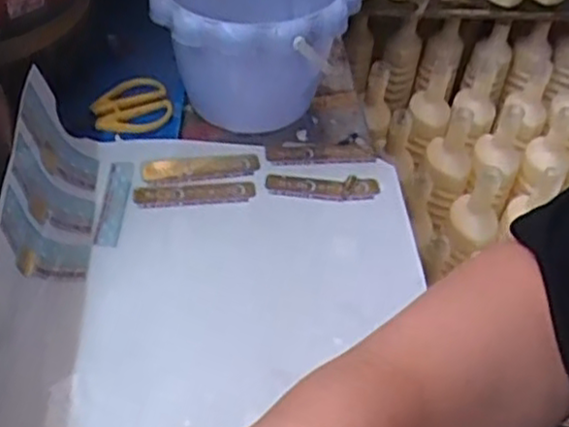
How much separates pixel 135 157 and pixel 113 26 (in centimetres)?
17.3

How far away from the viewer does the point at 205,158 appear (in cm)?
56.4

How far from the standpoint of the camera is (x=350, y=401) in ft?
0.800

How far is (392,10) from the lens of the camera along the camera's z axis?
143.3 centimetres

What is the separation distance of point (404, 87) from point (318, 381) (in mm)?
1282

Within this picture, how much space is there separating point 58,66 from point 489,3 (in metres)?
1.032

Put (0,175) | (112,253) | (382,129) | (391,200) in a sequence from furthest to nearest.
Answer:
1. (382,129)
2. (391,200)
3. (112,253)
4. (0,175)

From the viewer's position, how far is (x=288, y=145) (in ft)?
1.931

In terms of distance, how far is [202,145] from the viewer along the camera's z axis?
1.853ft

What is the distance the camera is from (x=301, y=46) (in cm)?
49.3

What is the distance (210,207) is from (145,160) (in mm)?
69

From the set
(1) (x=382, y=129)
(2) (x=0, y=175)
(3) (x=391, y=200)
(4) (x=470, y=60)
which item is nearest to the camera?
(2) (x=0, y=175)

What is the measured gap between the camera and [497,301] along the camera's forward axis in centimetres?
32.3

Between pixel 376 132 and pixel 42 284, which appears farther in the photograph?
pixel 376 132

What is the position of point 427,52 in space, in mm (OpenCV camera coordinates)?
(281, -315, 1455)

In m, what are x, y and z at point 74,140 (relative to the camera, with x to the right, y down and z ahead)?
(-0.162, -0.057, 0.539)

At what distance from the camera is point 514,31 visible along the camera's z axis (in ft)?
4.646

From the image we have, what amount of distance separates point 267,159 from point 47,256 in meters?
0.188

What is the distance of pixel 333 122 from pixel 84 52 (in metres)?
0.229

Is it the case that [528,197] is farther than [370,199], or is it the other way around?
[528,197]

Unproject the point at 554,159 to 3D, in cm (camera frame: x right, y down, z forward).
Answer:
(44.6, -8.7, 122.6)

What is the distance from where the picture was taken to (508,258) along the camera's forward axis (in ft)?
1.152
